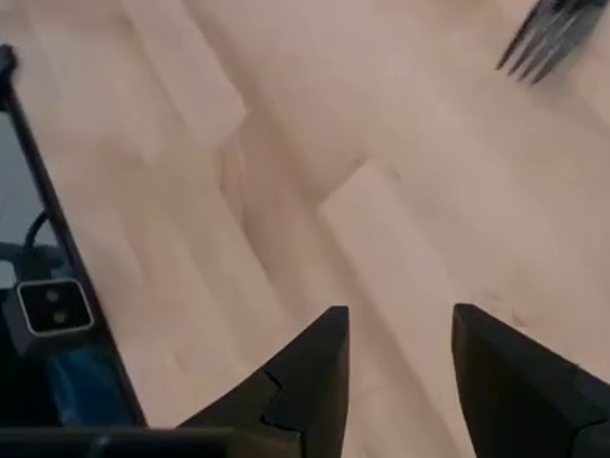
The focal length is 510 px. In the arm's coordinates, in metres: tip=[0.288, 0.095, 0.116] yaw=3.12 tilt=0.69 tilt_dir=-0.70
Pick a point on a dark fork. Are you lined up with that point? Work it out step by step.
Dark fork: pixel (560, 21)
Where the gripper would land if it went straight down: (539, 292)
Offset right in the picture ≈ 0.012 m
Offset up in the picture ≈ 0.112 m
Picture right, in the arm's axes = (cos(yaw), sin(yaw)) = (cos(3.12), sin(3.12)) = (-1.000, 0.022)
Picture up, in the arm's axes = (-sin(yaw), cos(yaw)) = (-0.022, -1.000)
Move = offset right × picture right + offset up × picture up = 0.012 × (-1.000, 0.022) + 0.112 × (-0.022, -1.000) = (-0.014, -0.112) m
Target = tip + move = (0.288, 0.095) + (-0.014, -0.112) = (0.274, -0.017) m
Distance to move = √((-0.014)² + (-0.112)²) = 0.113 m
Lined up (within 0.02 m)? 0.113 ≥ 0.02, so no
